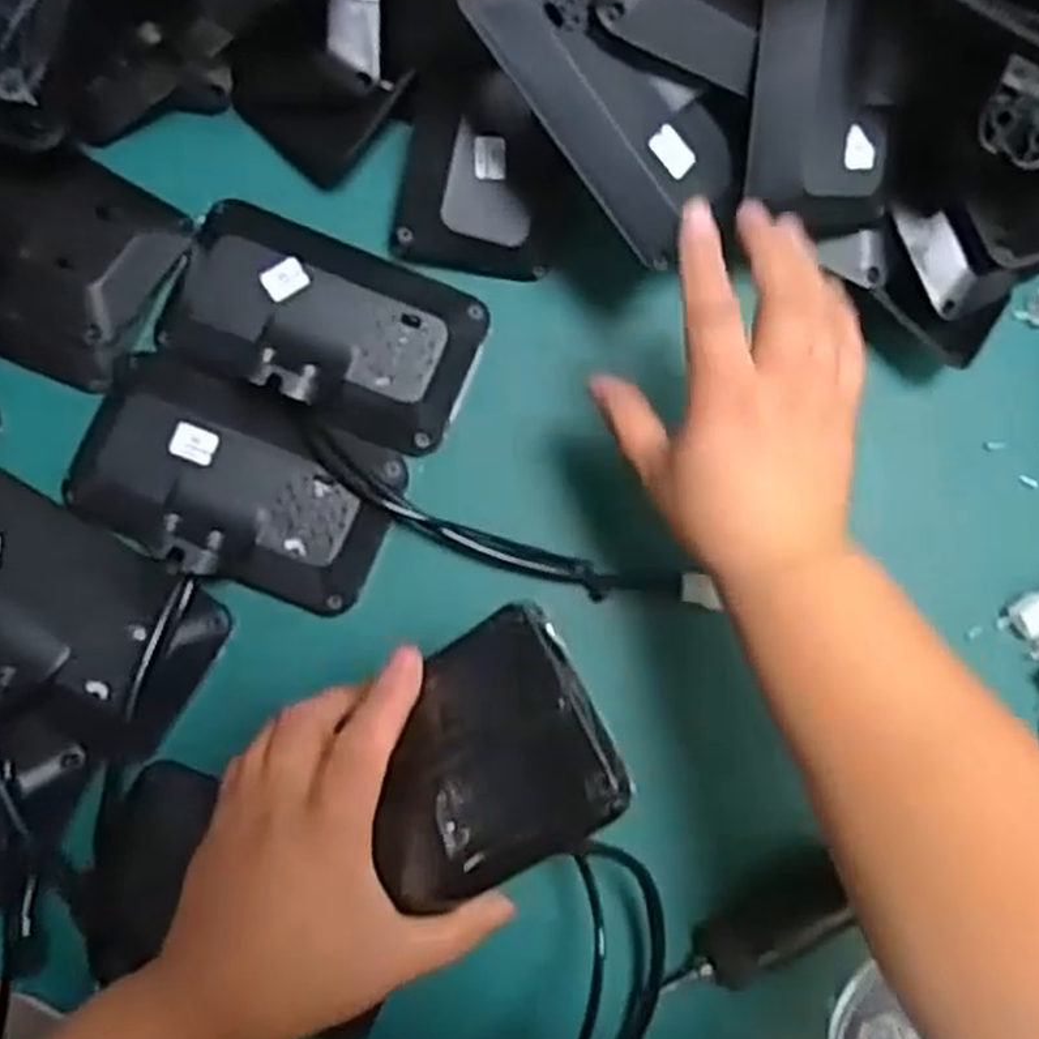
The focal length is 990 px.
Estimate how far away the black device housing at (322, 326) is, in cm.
51.4
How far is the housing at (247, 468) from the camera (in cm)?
49.9
